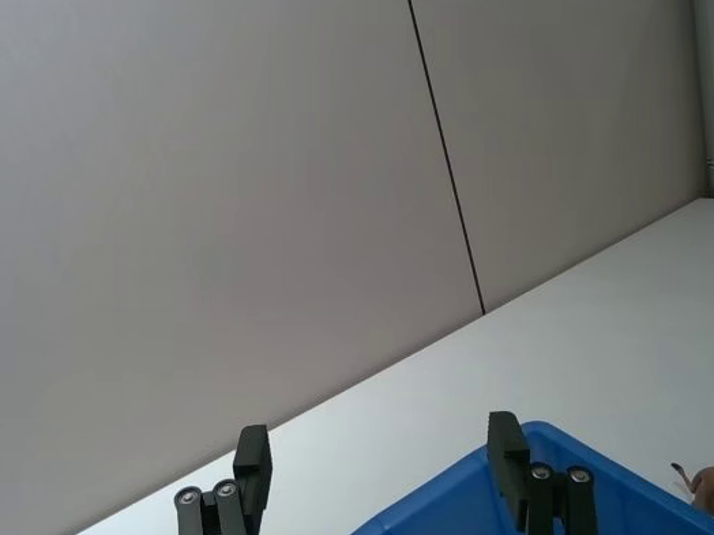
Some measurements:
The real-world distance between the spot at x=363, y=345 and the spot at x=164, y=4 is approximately thirty-eight centimetres.
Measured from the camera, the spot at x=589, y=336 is fifty-six centimetres away.
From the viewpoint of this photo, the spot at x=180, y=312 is forty-nine centimetres away.
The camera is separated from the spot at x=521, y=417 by forty-seven centimetres.
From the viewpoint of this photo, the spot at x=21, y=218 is forty-three centimetres away.
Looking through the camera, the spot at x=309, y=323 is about fifty-six centimetres away.
